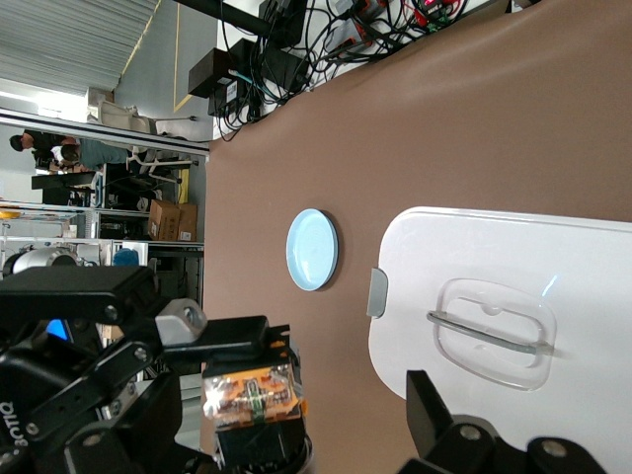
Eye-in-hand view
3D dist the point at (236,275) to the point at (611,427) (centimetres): 103
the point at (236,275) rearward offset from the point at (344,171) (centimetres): 40
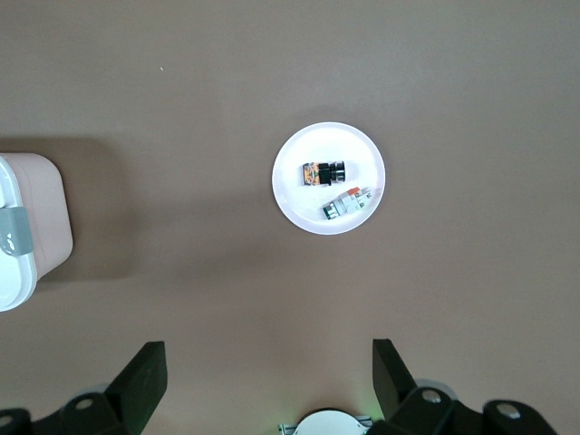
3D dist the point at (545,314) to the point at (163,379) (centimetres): 72
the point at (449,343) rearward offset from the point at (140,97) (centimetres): 9
